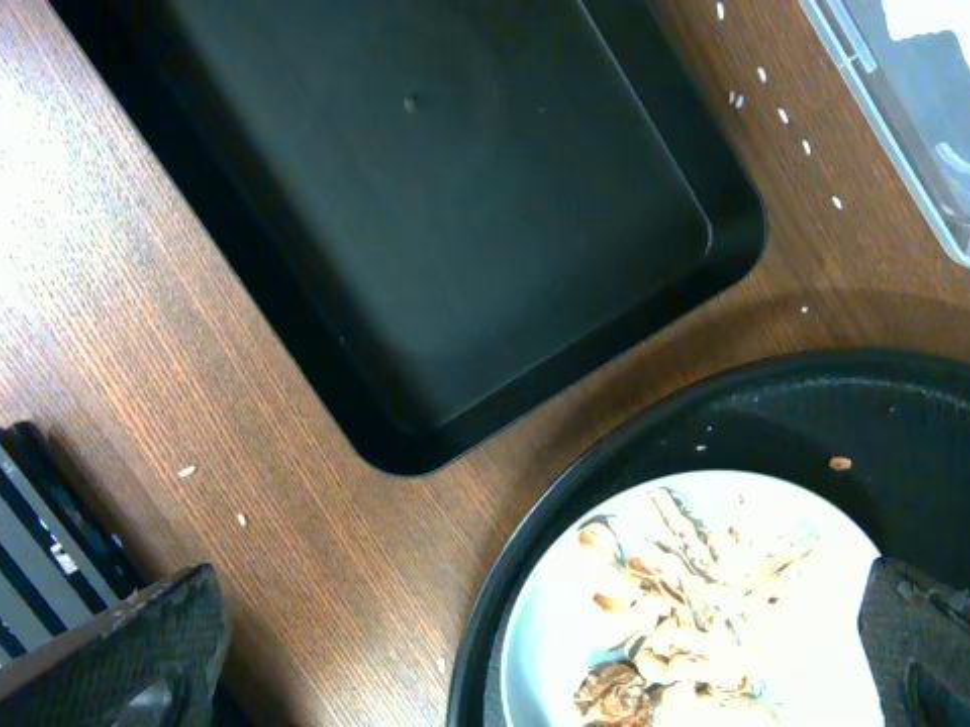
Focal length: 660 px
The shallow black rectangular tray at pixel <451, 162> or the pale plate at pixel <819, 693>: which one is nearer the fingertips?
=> shallow black rectangular tray
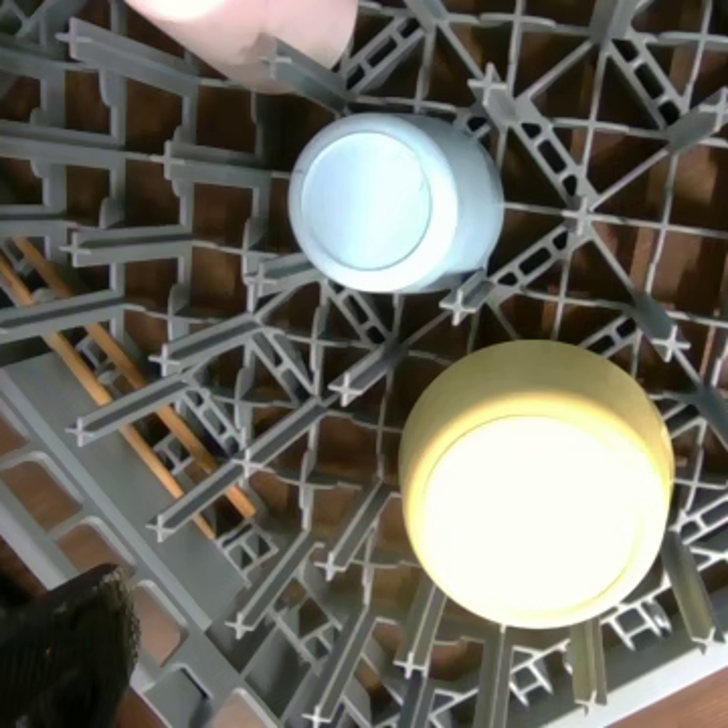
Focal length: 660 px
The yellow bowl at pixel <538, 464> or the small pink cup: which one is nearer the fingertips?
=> yellow bowl
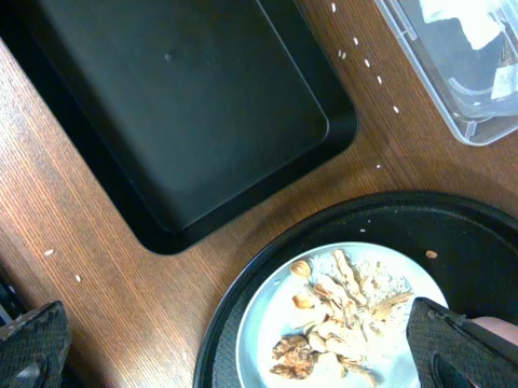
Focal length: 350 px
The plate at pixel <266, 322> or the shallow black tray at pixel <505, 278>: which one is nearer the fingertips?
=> plate
